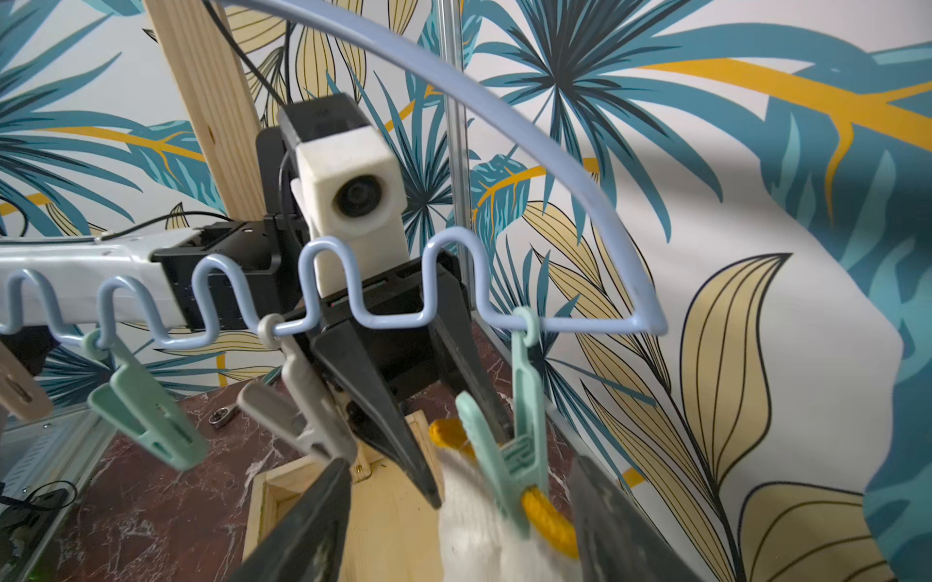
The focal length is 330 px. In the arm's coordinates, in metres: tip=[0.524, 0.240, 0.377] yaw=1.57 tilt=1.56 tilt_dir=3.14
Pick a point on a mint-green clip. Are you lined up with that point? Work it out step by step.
Mint-green clip: pixel (512, 465)
Going straight down, the gripper lands at: (462, 571)
Gap right in the image ≈ 0.020 m
Gap up in the image ≈ 0.020 m
Image right, in the arm's axes = (cos(yaw), sin(yaw)) = (cos(1.57), sin(1.57)) = (0.001, 1.000)
Image up, in the arm's axes = (-sin(yaw), cos(yaw)) = (-1.000, 0.001)
Move = gap right * image right + gap up * image up = 0.020 * (0.001, 1.000) + 0.020 * (-1.000, 0.001) = (-0.020, 0.020) m
New position = tip + move = (0.524, 0.240) + (-0.020, 0.020) = (0.504, 0.260) m
Distance to move = sqrt((-0.020)^2 + 0.020^2) = 0.028 m
Lined up (within 0.02 m)? 0.028 >= 0.02, so no
